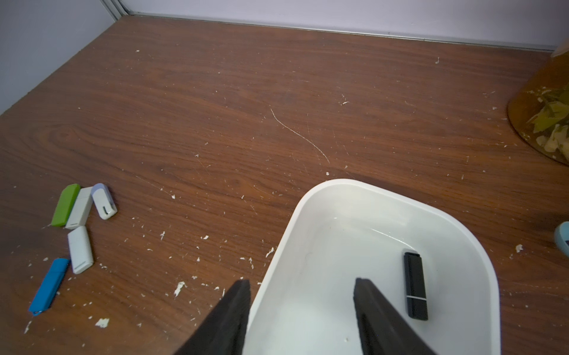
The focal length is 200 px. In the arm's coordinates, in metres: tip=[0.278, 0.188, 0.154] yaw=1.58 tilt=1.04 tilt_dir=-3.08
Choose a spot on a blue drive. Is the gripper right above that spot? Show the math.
Blue drive: at (58, 266)
Where the gripper would land: (308, 305)
Offset right in the image ~ -0.307 m
Offset up in the image ~ 0.038 m
Image right, in the arm's axes = (cos(yaw), sin(yaw)) = (cos(1.58), sin(1.58)) = (-0.009, 1.000)
Image up, in the arm's axes = (-sin(yaw), cos(yaw)) = (-1.000, -0.009)
Move = offset right * image right + offset up * image up = -0.307 * (-0.009, 1.000) + 0.038 * (-1.000, -0.009) = (-0.035, -0.307) m
New position = tip + move = (0.278, 0.188) + (-0.035, -0.307) = (0.243, -0.119) m
Length of the move = sqrt((-0.035)**2 + (-0.307)**2) = 0.309 m
Lined up (within 0.02 m)? 0.309 >= 0.02, so no
